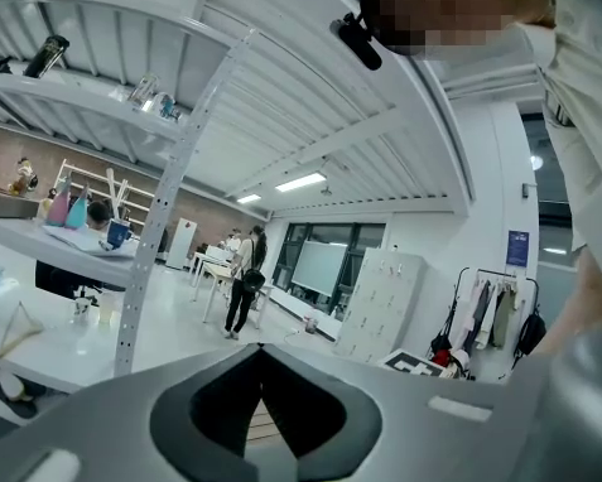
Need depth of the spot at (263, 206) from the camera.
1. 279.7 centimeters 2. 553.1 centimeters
2
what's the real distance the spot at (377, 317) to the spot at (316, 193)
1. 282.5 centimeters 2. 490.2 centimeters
1
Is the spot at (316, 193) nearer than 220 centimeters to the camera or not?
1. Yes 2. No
2
